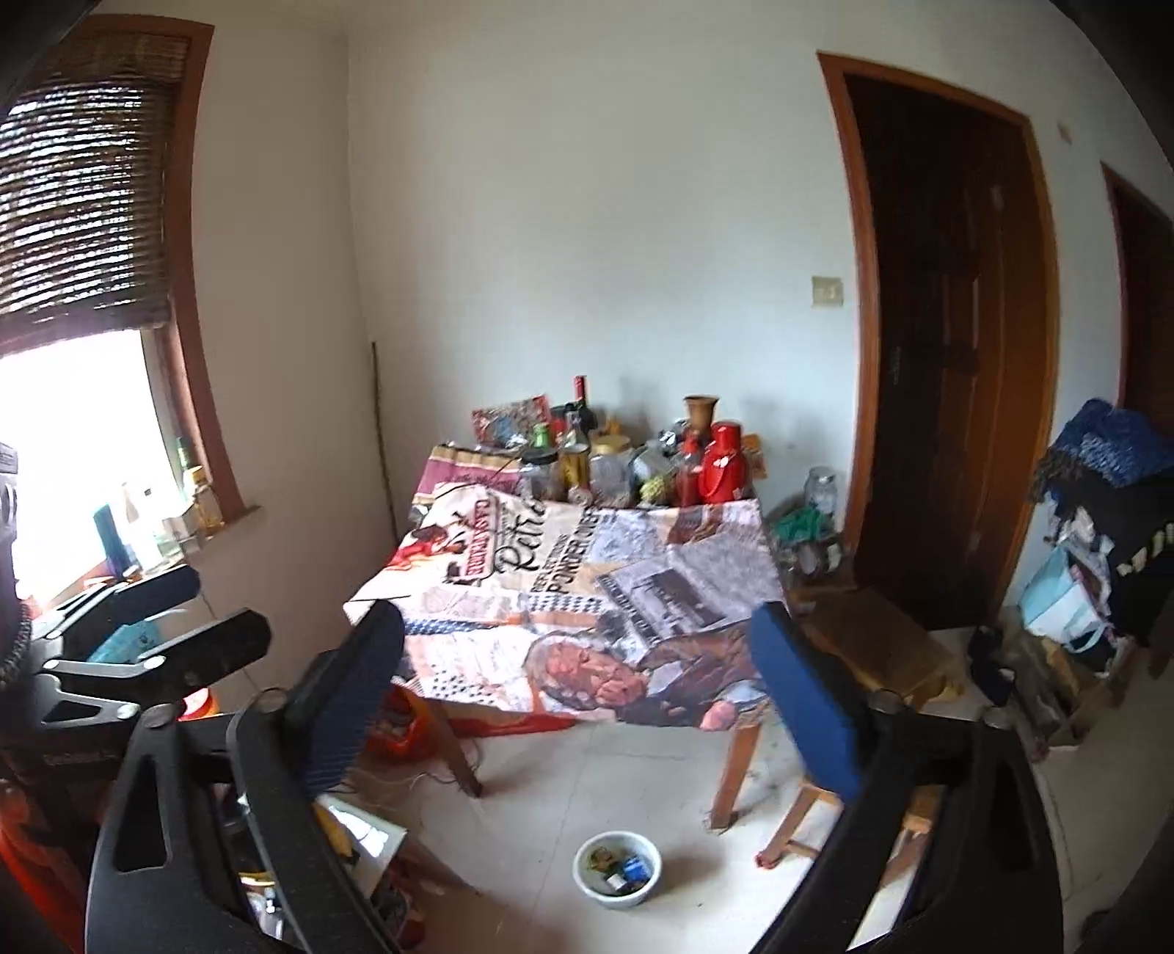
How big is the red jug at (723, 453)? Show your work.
True size ≈ 17.2 cm
Edge pixels: (723, 421), (723, 502)
Size in the image = 502 - 421 = 81 px
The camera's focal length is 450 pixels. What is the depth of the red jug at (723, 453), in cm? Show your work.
Depth = focal length × true size / size in the image = 450 × 17.2 / 81 = 95.6 cm
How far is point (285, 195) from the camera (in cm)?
90.0
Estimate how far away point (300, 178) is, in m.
0.93
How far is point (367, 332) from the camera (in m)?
1.37
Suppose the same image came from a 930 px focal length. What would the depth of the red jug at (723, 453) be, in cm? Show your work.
Depth = focal length × true size / size in the image = 930 × 17.2 / 81 = 197.5 cm
